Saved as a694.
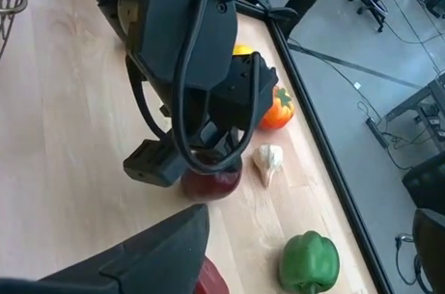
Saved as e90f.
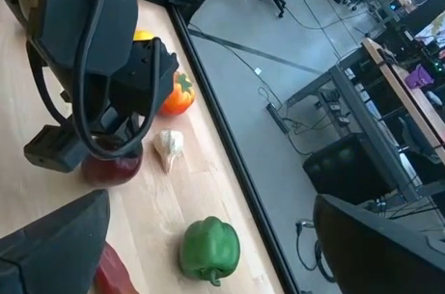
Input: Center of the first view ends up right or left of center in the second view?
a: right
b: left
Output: b
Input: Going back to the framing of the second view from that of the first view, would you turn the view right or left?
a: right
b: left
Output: a
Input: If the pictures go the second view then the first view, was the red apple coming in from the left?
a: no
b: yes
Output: b
